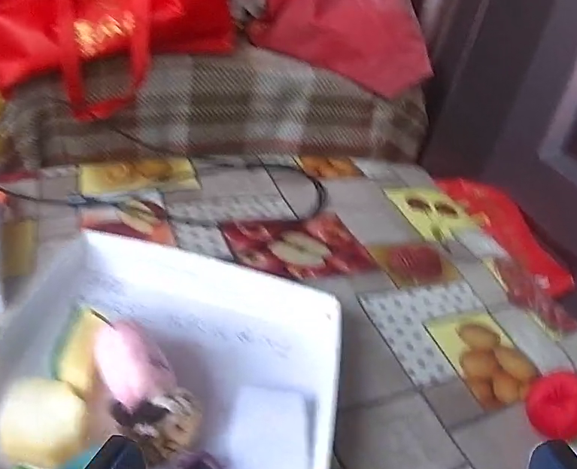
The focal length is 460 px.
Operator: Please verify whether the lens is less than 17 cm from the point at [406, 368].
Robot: No.
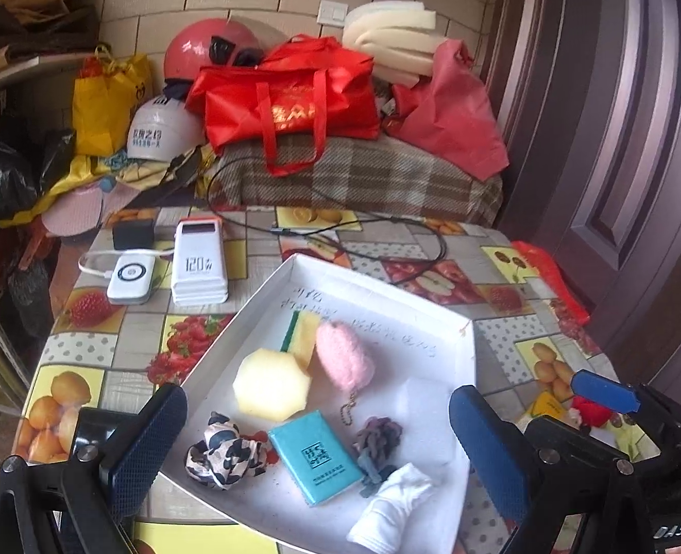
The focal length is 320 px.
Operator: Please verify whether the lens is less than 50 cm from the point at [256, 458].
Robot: Yes.
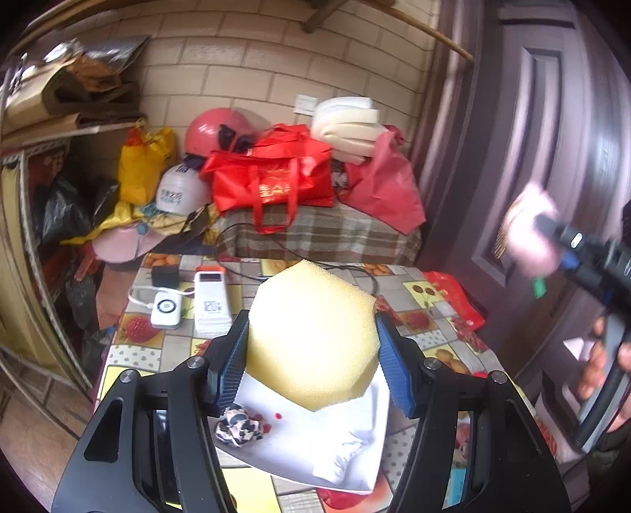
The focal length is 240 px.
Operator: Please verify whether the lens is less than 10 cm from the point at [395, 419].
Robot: No.
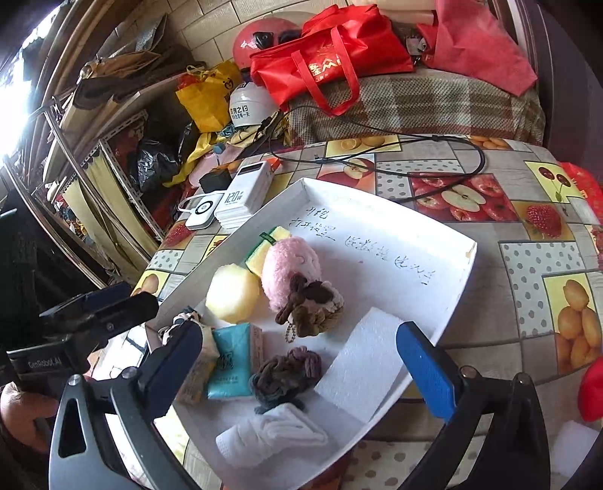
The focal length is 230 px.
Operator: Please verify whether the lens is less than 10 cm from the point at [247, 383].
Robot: No.
